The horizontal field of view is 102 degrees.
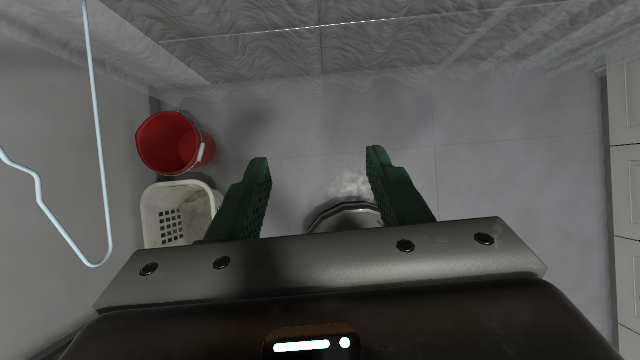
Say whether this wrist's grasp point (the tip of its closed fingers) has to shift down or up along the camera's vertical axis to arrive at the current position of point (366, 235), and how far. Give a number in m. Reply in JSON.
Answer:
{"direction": "down", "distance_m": 0.025}

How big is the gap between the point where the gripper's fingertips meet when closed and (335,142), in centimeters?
123.4

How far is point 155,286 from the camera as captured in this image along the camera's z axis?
67 millimetres

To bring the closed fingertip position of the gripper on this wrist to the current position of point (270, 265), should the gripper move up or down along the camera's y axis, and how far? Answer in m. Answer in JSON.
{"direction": "down", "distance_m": 0.032}

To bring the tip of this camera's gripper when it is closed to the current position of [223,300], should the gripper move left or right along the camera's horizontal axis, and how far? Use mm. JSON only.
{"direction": "left", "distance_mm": 22}

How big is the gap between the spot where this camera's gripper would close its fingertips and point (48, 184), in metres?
1.093

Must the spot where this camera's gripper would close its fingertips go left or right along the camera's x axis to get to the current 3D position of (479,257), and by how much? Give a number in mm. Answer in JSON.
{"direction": "right", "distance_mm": 41}

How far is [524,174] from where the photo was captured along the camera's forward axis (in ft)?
4.417

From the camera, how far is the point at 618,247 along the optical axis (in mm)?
1265

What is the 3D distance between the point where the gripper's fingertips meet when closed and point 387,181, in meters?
0.055

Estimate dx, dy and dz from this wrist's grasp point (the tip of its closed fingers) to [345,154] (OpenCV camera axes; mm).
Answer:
(137, -126, 1216)

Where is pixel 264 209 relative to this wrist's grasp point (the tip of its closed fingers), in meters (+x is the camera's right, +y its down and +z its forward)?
(-0.029, 0.025, -0.021)

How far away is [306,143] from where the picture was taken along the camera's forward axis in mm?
1386

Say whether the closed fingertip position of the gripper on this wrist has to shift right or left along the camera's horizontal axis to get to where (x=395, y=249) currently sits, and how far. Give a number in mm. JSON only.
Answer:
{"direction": "right", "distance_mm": 22}

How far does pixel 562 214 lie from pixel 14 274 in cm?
219.7

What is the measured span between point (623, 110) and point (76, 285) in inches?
92.96

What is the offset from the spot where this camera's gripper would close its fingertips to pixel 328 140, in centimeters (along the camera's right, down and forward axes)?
(4.7, -20.1, 121.8)

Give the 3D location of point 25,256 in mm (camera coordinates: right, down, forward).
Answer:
(-855, 222, 755)

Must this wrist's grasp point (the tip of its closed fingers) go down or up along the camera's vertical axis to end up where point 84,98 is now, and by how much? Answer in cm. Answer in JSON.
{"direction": "up", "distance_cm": 29.7}

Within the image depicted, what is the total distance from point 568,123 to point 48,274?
225.7 centimetres
